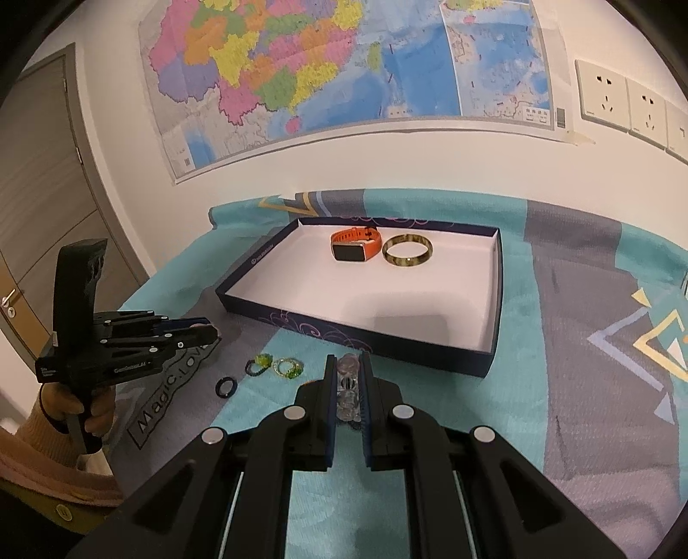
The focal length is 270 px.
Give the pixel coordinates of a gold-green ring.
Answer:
(289, 368)

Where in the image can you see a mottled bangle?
[406, 250]

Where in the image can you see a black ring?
(226,385)

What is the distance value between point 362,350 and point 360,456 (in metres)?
0.091

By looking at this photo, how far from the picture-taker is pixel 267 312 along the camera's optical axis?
0.838 ft

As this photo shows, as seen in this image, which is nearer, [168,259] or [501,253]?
[501,253]

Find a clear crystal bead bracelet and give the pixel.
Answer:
(347, 387)

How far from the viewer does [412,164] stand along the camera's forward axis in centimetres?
35.2

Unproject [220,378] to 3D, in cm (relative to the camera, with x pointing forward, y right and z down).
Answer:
(23.0, -12.3, 7.9)

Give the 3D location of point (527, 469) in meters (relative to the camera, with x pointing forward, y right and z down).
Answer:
(0.048, 0.050, 0.047)

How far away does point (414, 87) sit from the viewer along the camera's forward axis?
269mm

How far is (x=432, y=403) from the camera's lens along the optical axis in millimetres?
172

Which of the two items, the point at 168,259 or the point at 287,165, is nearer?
the point at 287,165

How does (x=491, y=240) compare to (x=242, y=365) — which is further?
(x=491, y=240)

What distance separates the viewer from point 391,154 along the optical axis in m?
0.356

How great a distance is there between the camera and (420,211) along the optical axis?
374 millimetres

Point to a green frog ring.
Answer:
(257,365)

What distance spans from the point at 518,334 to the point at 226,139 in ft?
2.044

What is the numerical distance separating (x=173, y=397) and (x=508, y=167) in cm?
50.0

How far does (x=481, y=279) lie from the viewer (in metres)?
0.256

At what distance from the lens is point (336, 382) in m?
0.100

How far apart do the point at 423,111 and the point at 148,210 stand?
1109 mm

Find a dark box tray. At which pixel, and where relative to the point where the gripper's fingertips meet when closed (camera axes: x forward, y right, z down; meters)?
(379, 341), offset (0.071, 0.025, -0.002)
